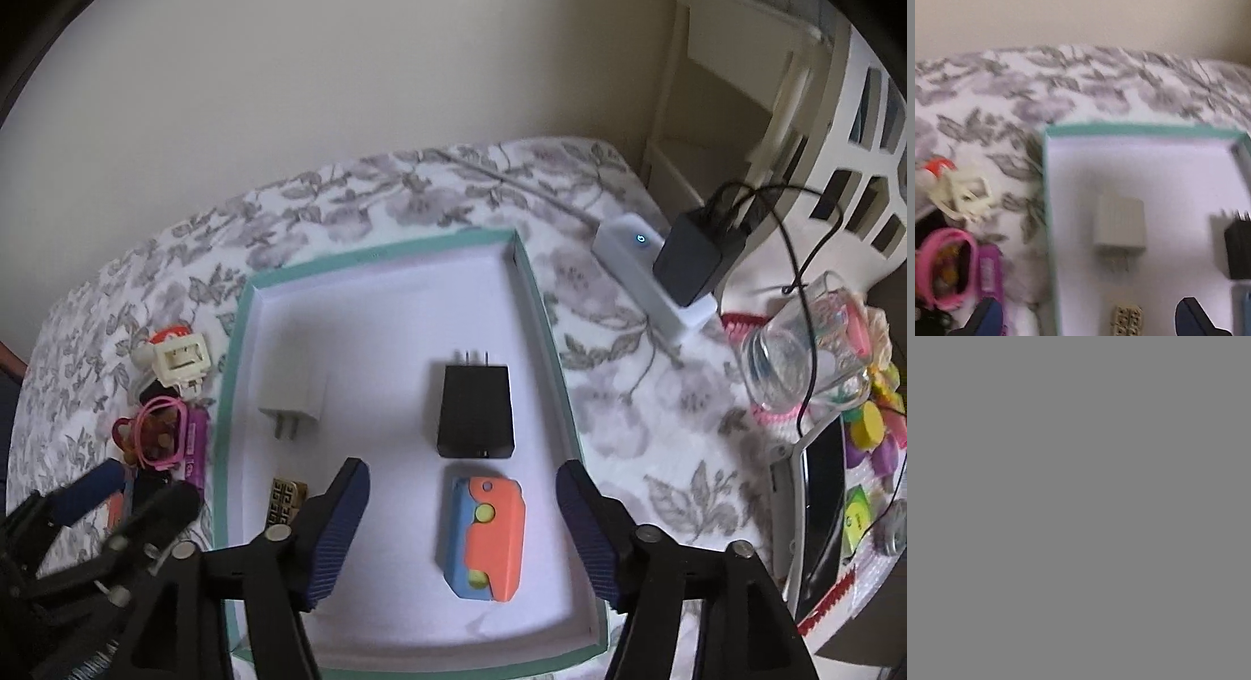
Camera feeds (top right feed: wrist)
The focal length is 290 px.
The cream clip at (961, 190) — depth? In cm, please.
Maybe 21.5 cm.
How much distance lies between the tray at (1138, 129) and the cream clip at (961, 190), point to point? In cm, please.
Around 17.7 cm, point to point.
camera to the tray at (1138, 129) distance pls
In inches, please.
I'd say 11.4 in.
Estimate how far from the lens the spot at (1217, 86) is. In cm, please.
I'd estimate 40.6 cm.
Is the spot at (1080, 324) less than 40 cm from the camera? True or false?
true
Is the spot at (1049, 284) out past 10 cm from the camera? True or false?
true
